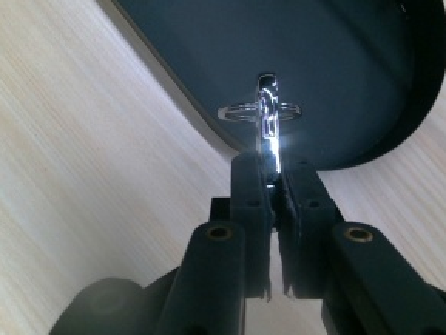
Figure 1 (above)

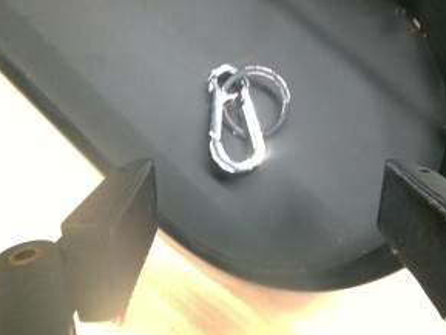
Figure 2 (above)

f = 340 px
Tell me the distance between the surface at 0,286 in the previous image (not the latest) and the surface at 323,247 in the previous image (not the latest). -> 181 mm
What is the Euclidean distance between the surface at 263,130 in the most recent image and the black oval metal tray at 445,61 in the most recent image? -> 91 mm
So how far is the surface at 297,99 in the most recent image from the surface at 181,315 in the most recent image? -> 104 mm
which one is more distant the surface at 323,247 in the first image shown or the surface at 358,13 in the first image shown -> the surface at 358,13 in the first image shown
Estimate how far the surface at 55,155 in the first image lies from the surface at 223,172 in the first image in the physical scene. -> 94 mm
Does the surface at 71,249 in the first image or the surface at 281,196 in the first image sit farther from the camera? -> the surface at 71,249 in the first image
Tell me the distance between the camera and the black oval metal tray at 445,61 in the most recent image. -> 148 mm
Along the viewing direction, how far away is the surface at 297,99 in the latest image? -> 149 mm
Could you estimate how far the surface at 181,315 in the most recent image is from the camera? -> 135 mm
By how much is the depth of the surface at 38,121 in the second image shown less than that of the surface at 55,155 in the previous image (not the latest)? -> 46 mm
